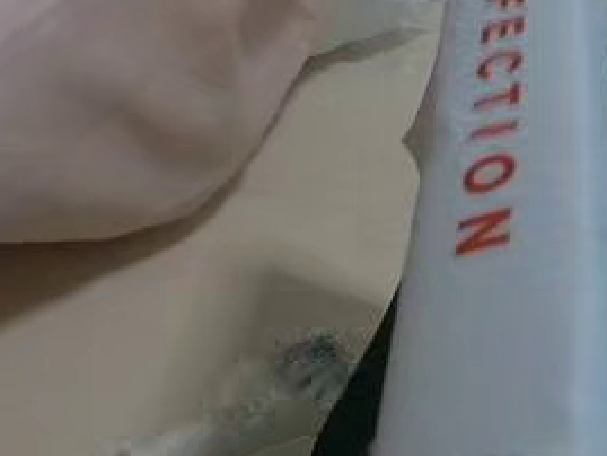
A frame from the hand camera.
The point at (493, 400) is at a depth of 6.1 cm.
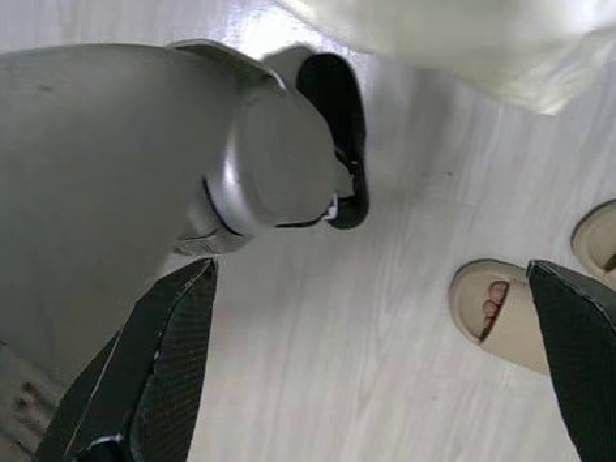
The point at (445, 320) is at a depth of 64.9 cm.
